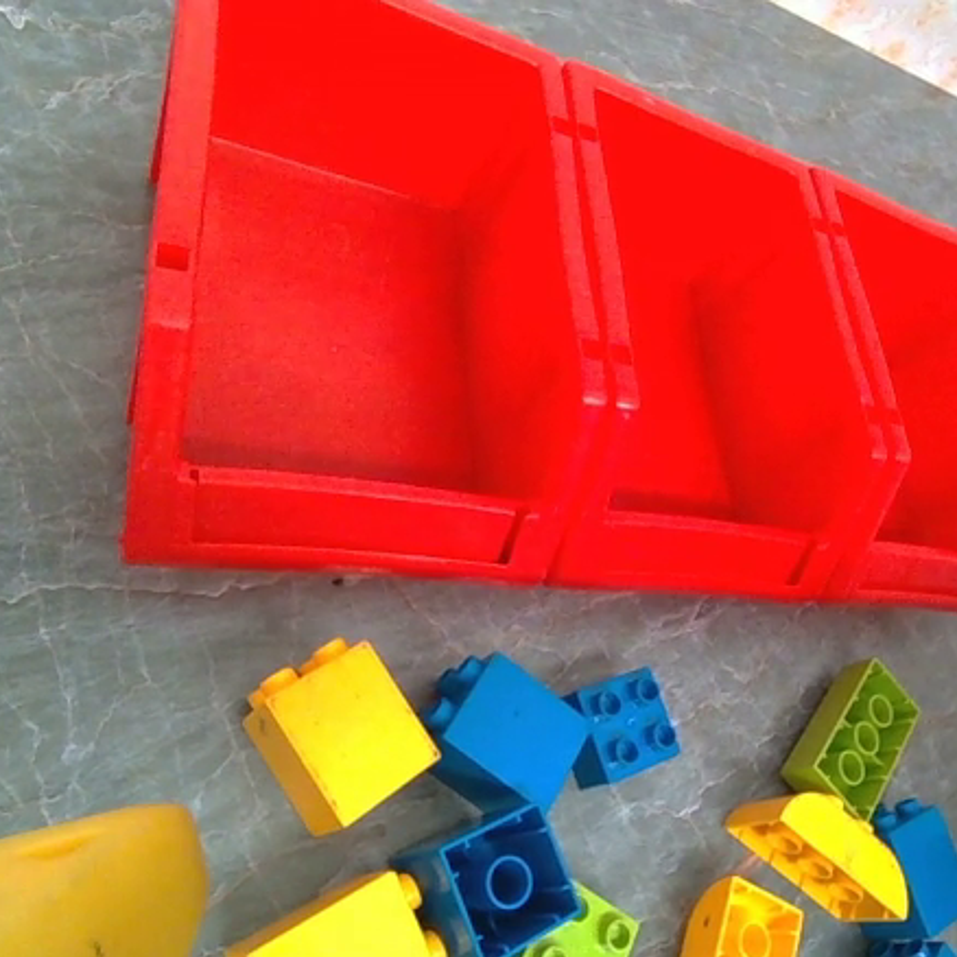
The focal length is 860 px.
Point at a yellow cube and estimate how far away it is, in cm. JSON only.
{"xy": [344, 733], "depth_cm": 22.4}
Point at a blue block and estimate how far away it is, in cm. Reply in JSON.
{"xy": [507, 728], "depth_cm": 24.9}
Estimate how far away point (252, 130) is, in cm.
30.2
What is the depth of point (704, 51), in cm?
50.7
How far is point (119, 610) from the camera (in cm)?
23.5
